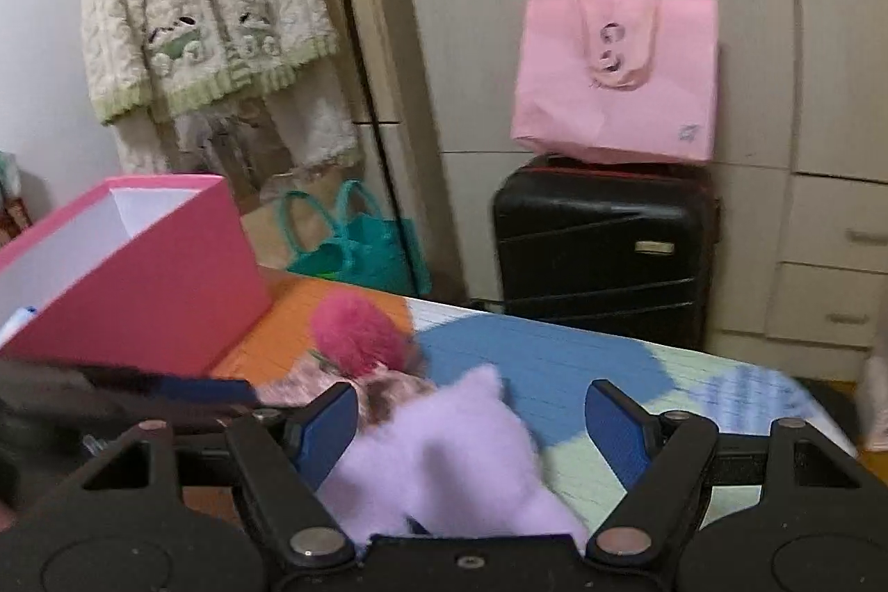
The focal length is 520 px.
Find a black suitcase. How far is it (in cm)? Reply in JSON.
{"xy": [610, 250], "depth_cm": 75.5}
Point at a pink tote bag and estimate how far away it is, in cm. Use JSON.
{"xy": [618, 71], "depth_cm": 71.3}
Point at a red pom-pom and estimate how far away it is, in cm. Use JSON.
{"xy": [356, 334], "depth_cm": 25.1}
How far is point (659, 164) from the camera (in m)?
0.781
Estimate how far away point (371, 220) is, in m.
1.190
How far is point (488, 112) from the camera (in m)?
0.973
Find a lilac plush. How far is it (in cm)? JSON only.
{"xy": [452, 463], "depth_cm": 19.5}
